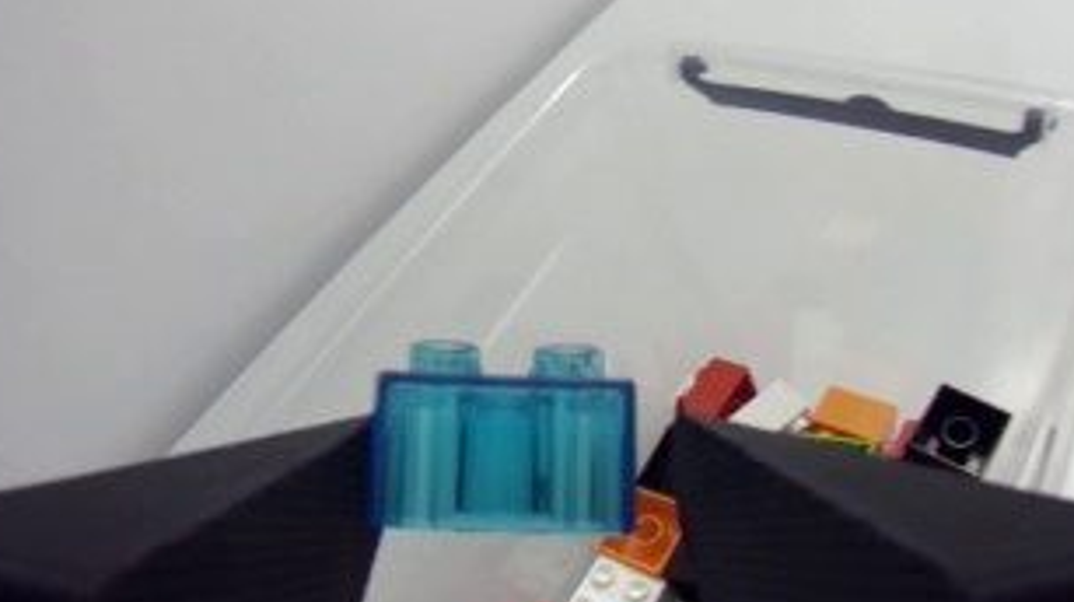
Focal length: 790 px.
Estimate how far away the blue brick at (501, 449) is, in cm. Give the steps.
Physical size ~ 2.0 cm
Endpoints: (499, 533), (504, 376)
Size in the image = sqrt((504 - 499)**2 + (533 - 376)**2) = 157 px
Depth = focal length * physical size / size in the image = 790 * 2.0 / 157 = 10.1 cm
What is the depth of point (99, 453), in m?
0.436
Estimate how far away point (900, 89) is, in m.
0.213
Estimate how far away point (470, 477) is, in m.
0.097
